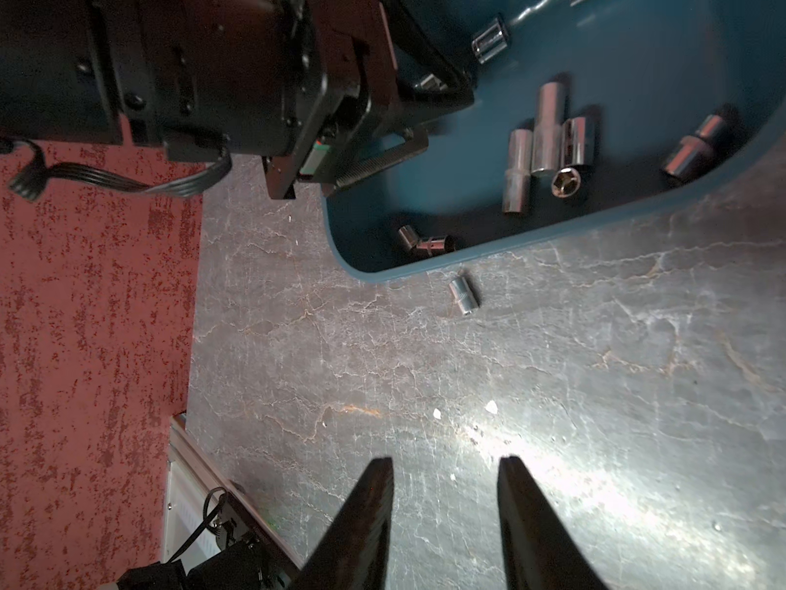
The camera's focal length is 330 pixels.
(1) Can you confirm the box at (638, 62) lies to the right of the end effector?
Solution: yes
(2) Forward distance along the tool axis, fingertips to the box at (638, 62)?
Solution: ~15.2 cm
